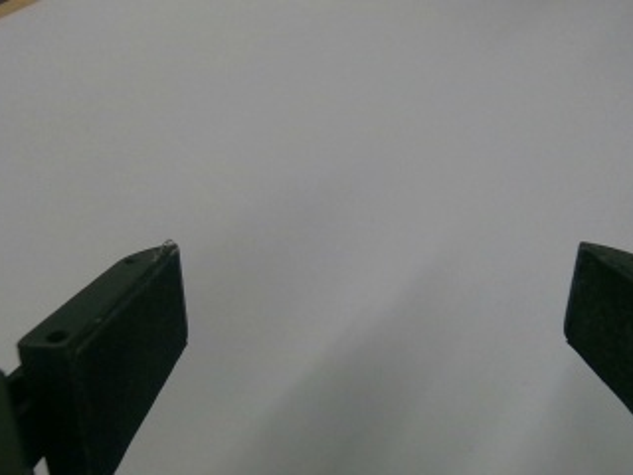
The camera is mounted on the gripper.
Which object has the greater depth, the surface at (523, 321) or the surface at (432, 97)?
the surface at (432, 97)
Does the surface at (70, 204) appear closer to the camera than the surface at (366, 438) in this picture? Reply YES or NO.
NO
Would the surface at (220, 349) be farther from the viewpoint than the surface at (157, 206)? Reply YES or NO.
NO
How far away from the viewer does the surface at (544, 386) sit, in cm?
13.6 centimeters
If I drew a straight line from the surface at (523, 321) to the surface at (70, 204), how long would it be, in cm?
20.7 centimeters
